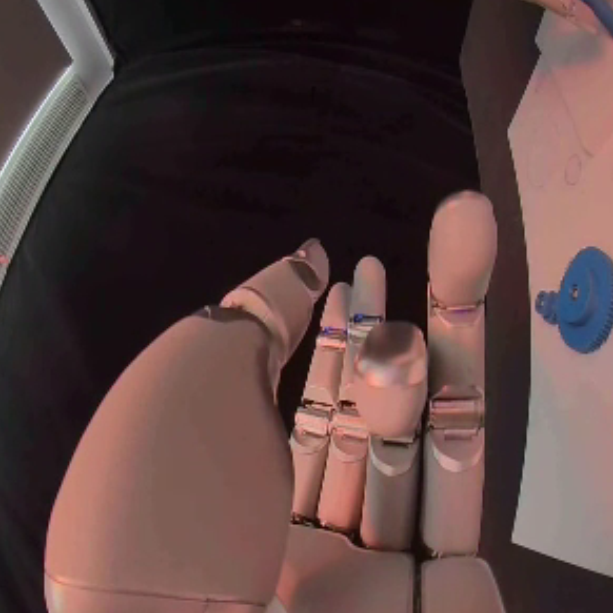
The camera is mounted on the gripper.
camera to the spot at pixel column 127, row 333 distance pls
Answer: Maybe 26.8 inches.
Which would the camera see as farther away: the spot at pixel column 342, row 116 or the spot at pixel column 201, row 43?
Answer: Looks like the spot at pixel column 201, row 43.
From where the camera stands, is the spot at pixel column 68, row 194 or the spot at pixel column 226, row 218 closer?
Answer: The spot at pixel column 226, row 218 is closer to the camera.
Report the point-to-point distance between the spot at pixel column 342, row 116 and the spot at pixel column 68, row 194.
Answer: About 44.1 inches.
I need the actual distance from the spot at pixel column 127, row 333 to the spot at pixel column 97, row 205, not the on-screen one.
Answer: Around 20.0 inches.
how far apart the spot at pixel column 201, row 43 and the spot at pixel column 226, row 218
Answer: ~38.3 inches
Looking at this photo, what's the depth of the spot at pixel column 264, row 173?
Answer: Estimated at 32.3 inches.
